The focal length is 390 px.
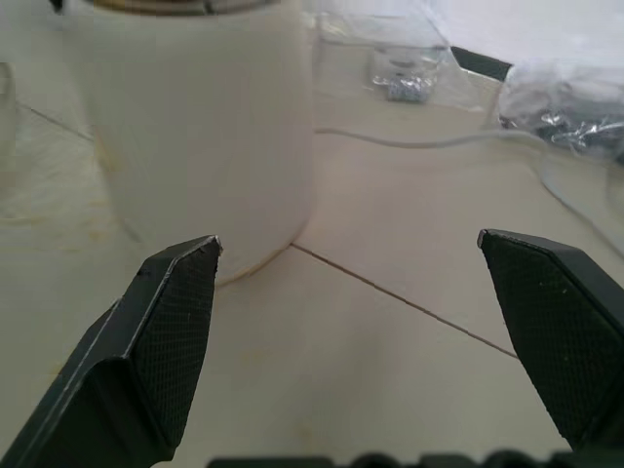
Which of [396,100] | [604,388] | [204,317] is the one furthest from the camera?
[396,100]

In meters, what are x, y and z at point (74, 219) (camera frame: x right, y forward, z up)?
(-0.159, 0.260, 0.009)

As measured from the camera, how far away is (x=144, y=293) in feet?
0.224

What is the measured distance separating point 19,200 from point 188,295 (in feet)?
0.859

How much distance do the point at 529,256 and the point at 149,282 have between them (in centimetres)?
7.8

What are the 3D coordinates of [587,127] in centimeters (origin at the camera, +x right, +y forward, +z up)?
(25.6, 34.6, 9.6)

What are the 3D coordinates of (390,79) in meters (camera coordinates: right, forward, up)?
(0.091, 0.419, 0.168)

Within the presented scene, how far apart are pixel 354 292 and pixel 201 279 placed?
16.2 cm

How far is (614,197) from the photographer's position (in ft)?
1.048

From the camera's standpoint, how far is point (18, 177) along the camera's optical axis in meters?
0.283

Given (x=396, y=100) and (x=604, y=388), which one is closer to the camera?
(x=604, y=388)

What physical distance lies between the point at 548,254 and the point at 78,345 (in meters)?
0.087

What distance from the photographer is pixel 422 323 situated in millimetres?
224

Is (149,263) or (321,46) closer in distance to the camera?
(149,263)

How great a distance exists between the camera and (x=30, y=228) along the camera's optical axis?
9.84 inches

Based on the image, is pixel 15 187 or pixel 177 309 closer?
pixel 177 309

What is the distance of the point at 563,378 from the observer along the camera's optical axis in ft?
0.231

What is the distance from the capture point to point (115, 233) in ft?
0.833

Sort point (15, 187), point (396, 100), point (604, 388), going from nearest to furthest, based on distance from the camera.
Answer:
1. point (604, 388)
2. point (15, 187)
3. point (396, 100)

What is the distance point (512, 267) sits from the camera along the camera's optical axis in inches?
3.49

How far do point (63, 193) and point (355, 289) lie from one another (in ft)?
0.723

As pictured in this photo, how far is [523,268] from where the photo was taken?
8.4 cm
